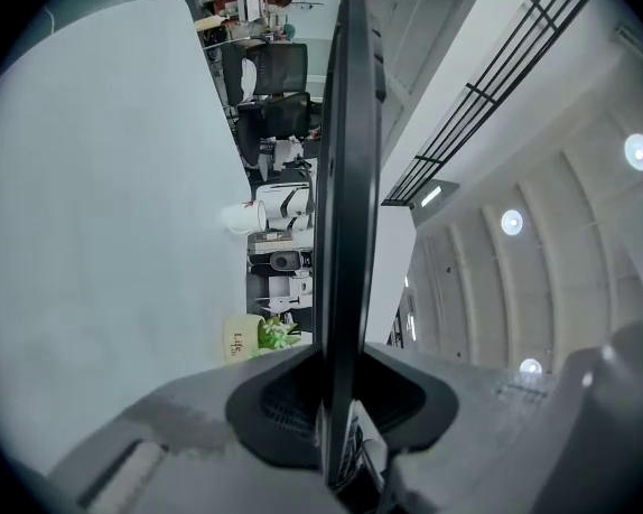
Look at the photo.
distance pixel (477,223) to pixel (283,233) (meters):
5.33
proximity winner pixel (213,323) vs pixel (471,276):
pixel (213,323)
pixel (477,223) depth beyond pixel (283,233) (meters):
0.88
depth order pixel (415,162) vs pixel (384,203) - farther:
pixel (384,203)
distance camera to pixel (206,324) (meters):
0.28
